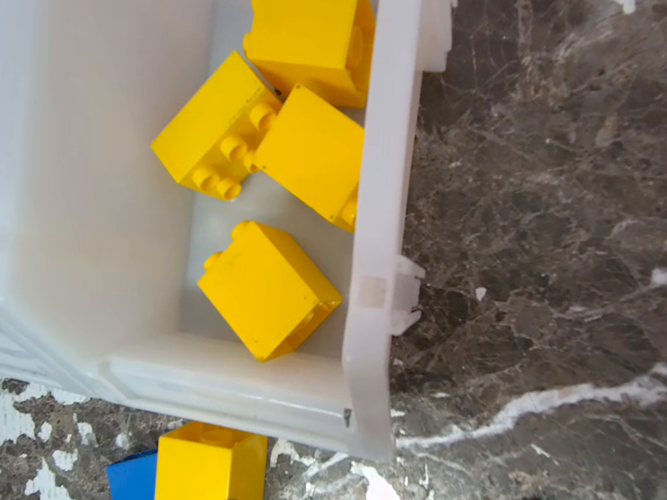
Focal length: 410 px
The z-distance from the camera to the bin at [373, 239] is 97 mm.
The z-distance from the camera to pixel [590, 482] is 142 mm.
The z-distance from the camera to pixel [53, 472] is 220 mm.
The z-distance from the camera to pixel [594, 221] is 150 mm.
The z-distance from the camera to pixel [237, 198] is 196 mm.
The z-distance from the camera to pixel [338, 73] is 155 mm.
